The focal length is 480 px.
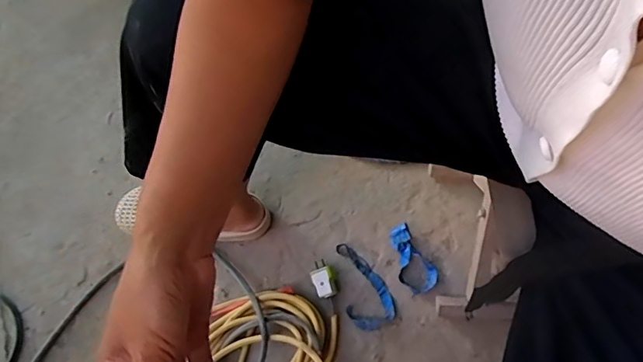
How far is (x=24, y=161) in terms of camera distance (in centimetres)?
85.4

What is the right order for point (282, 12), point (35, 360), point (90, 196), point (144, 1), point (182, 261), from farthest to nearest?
point (90, 196), point (35, 360), point (144, 1), point (282, 12), point (182, 261)

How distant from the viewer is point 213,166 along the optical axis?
32.3 centimetres

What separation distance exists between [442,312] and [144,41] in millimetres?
579

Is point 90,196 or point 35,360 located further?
point 90,196

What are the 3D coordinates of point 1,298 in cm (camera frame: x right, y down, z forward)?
(-51.7, 19.0, 77.8)

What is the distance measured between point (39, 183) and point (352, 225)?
552 millimetres

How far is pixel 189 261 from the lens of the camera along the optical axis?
0.310 m

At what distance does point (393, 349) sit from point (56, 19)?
89.1 cm

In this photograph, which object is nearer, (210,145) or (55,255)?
(210,145)

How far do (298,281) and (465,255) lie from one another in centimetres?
27.7

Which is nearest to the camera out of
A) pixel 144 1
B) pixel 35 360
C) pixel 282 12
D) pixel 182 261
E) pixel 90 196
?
pixel 182 261

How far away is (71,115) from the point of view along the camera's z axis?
2.934 feet

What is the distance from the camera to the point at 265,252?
2.660 feet

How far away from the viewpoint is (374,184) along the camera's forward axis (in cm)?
85.1

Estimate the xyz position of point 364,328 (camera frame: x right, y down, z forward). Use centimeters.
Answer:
(6.7, 22.9, 74.7)

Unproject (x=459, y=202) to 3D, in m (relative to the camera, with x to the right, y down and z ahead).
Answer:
(0.238, 0.037, 0.832)

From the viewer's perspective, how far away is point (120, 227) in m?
0.800

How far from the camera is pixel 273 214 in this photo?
2.726 feet

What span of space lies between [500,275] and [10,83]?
0.931 m

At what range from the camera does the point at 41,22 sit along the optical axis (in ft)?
3.155

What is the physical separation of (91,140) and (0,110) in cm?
18.1

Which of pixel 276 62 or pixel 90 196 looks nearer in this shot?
pixel 276 62
